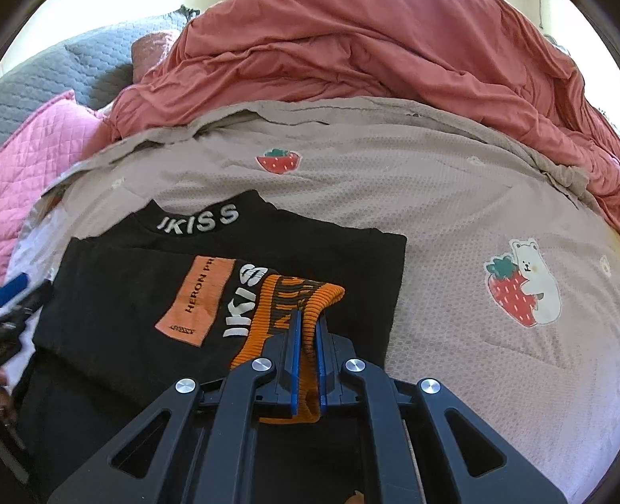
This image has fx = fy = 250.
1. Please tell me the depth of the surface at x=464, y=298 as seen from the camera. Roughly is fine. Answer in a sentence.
The surface at x=464, y=298 is at a depth of 16 centimeters.
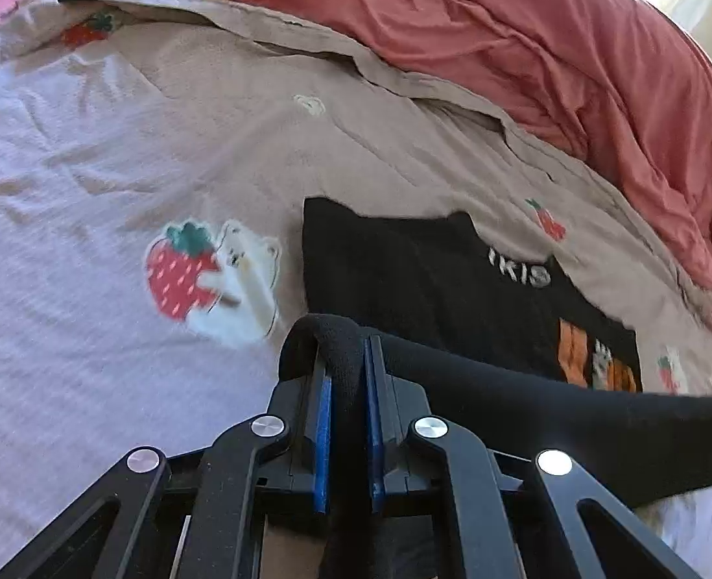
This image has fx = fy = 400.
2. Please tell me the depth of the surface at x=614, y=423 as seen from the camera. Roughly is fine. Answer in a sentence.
The surface at x=614, y=423 is at a depth of 16 centimeters.
